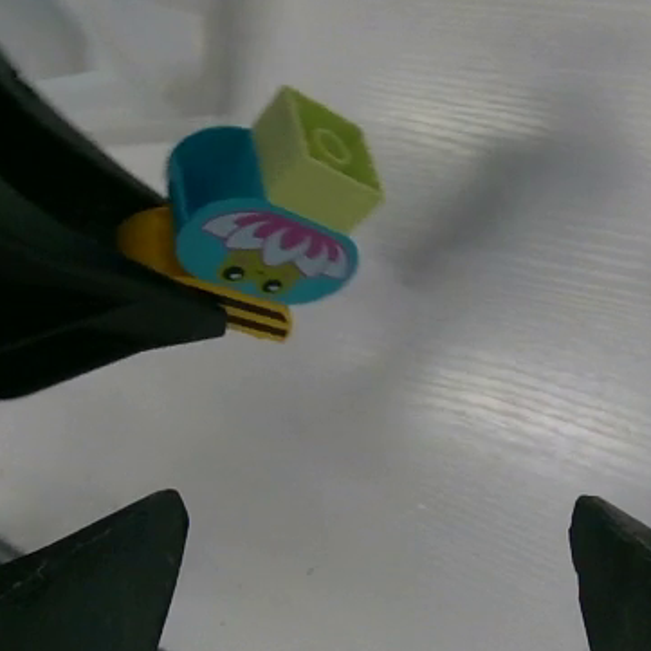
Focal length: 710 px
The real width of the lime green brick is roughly 42 mm.
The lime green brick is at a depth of 193 mm.
